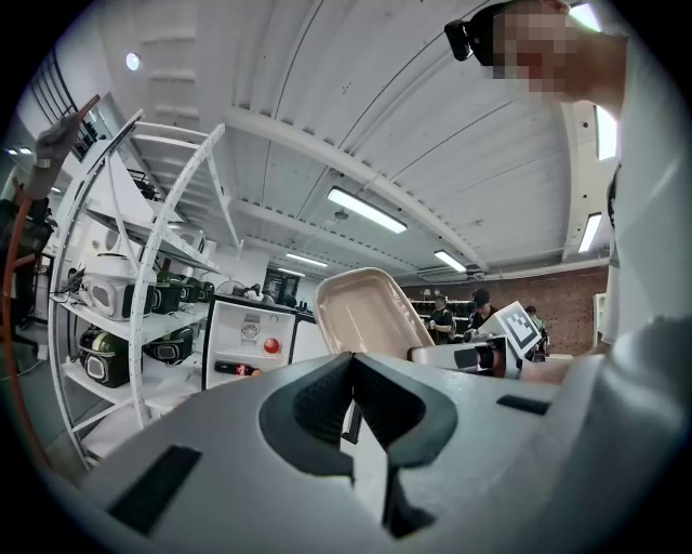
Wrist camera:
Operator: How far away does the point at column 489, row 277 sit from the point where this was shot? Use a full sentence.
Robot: From the lens, the point at column 489, row 277 is about 339 centimetres away.
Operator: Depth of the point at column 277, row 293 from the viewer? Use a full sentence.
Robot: The point at column 277, row 293 appears at a camera distance of 464 centimetres.
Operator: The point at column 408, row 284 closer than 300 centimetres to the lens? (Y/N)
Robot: N.
